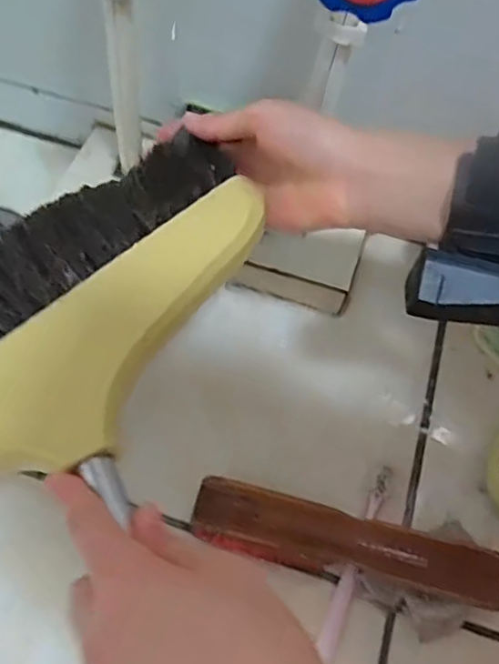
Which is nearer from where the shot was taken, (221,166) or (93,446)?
(93,446)

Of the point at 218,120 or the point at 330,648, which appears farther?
the point at 330,648

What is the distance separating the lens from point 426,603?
41.1 centimetres

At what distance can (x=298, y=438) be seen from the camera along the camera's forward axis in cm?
48.7

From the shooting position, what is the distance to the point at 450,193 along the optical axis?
0.33m

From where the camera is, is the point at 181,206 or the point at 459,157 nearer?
the point at 459,157

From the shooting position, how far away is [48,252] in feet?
1.13

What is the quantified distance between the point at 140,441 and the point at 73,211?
0.20 meters

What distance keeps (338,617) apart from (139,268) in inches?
10.48

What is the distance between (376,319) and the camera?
0.52m

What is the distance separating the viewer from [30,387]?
0.29 m

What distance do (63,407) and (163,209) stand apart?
132 millimetres

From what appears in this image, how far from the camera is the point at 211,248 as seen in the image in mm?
333

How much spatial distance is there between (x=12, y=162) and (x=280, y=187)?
1.152ft

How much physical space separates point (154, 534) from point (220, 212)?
0.17 metres

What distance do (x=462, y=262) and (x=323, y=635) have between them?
259 millimetres

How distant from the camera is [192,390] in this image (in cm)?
49.1

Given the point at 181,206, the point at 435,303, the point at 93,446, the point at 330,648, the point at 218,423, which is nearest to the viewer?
the point at 93,446

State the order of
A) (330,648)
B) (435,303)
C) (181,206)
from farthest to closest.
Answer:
1. (330,648)
2. (181,206)
3. (435,303)

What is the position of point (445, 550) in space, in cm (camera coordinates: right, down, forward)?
(13.0, 14.5, 41.7)

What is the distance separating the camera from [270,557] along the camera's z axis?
433mm

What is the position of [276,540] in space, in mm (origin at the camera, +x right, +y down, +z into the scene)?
(18, 138, 417)

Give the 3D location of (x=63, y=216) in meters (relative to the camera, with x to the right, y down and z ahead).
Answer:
(-0.110, -0.068, 0.360)
